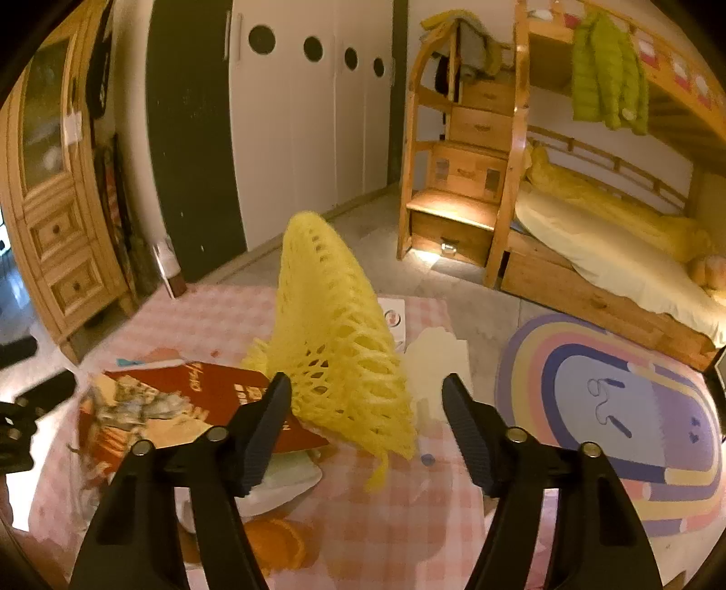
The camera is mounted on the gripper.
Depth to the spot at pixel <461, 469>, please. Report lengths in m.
Estimated at 0.192 m.
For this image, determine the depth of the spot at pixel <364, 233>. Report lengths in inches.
Its depth is about 62.0 in.
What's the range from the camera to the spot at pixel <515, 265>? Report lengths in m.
Roughly 1.030 m from the viewpoint.
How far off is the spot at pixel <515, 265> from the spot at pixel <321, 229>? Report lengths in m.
Around 1.089 m.
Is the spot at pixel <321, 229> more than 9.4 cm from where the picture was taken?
yes
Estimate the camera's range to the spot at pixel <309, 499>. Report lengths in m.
Its depth is about 0.163 m.
